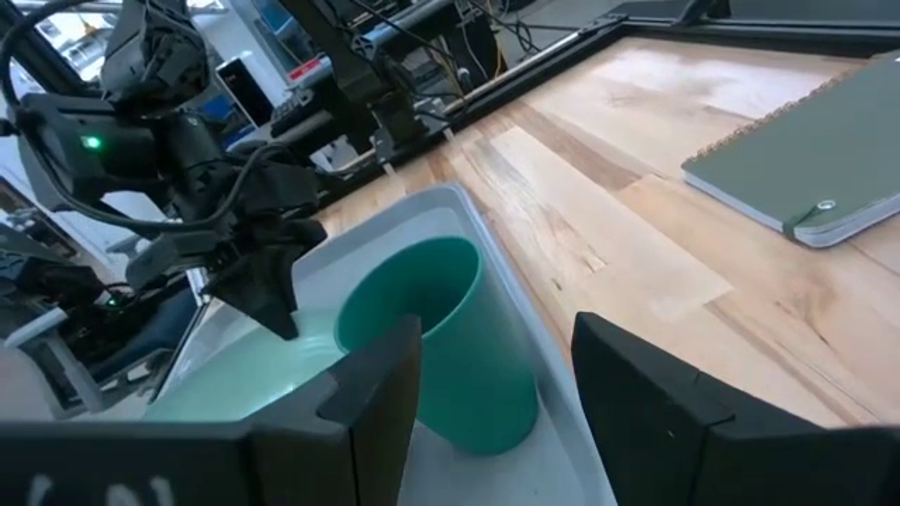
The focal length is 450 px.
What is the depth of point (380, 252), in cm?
52.1
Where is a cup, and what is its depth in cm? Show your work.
Location: (426, 283)
Endpoints: (391, 257), (477, 454)
Apparent size = sqrt((477 - 391)**2 + (454 - 257)**2) = 215 px
True size ~ 11.8 cm
Depth = focal length * true size / apparent size = 450 * 11.8 / 215 = 24.7 cm
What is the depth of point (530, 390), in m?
0.246
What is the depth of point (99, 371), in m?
1.755
